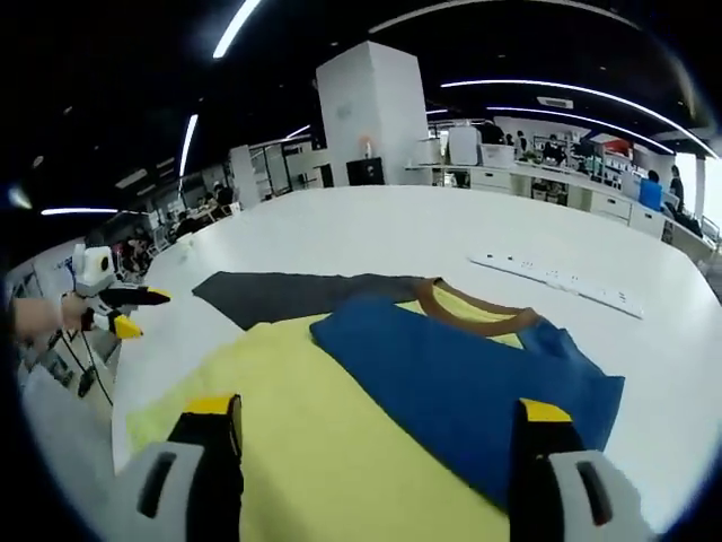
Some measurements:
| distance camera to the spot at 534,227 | 44.1 cm. |
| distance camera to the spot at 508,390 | 14.9 cm. |
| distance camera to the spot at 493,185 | 177.2 cm. |
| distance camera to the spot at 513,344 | 18.7 cm. |
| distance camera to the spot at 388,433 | 14.3 cm. |
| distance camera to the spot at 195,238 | 92.7 cm. |
